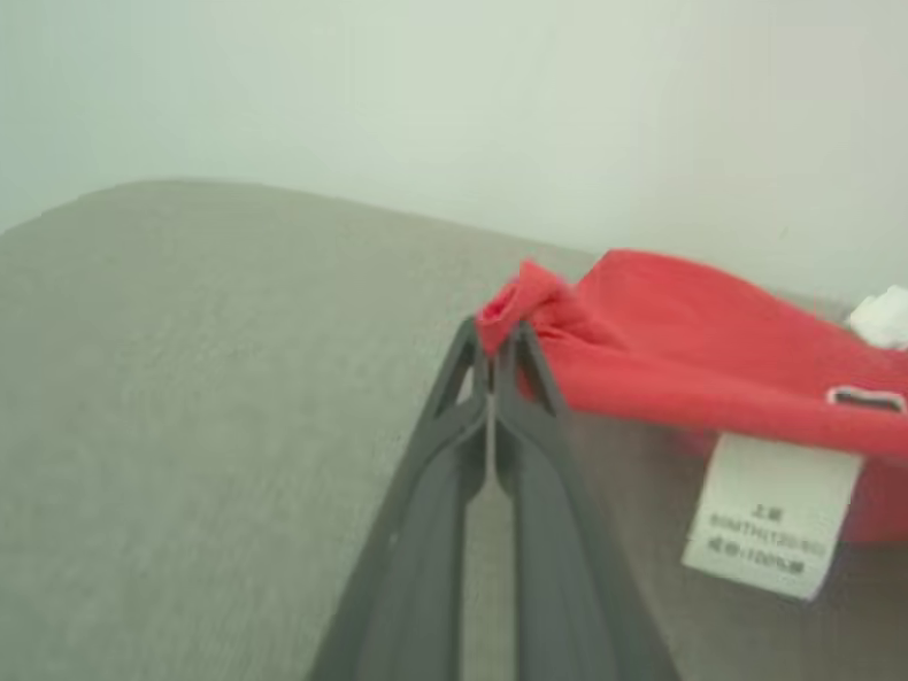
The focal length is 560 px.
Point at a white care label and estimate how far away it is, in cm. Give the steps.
Pixel: (776, 486)
Edge pixels: (750, 585), (790, 445)
Apparent span = sqrt((790 - 750)^2 + (585 - 445)^2) = 146 px
Actual span: about 3.1 cm
Depth = focal length * actual span / apparent span = 560 * 3.1 / 146 = 11.9 cm
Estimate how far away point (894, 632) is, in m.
0.192
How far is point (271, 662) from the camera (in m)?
0.160
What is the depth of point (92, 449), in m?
0.206
